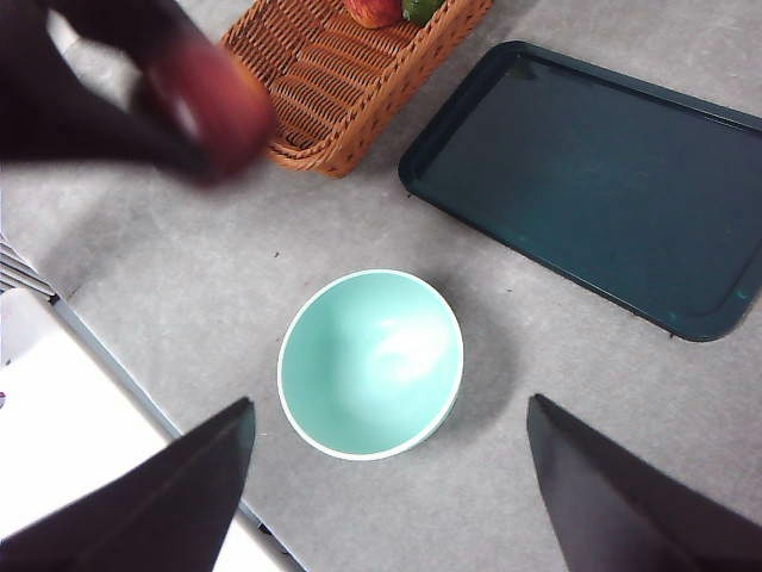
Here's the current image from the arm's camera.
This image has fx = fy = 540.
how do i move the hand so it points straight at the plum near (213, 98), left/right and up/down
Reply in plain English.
The move is 2.3 inches left and 2.6 inches up.
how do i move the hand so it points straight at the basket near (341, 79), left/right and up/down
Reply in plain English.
The move is 1.8 inches left and 2.7 inches up.
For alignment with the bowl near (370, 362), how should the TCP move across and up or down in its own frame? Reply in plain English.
The sideways and vertical offset from the gripper's axis to the bowl near (370, 362) is 0.6 inches left and 4.7 inches down.
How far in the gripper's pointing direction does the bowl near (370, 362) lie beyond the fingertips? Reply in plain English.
9.1 inches from the fingertips.
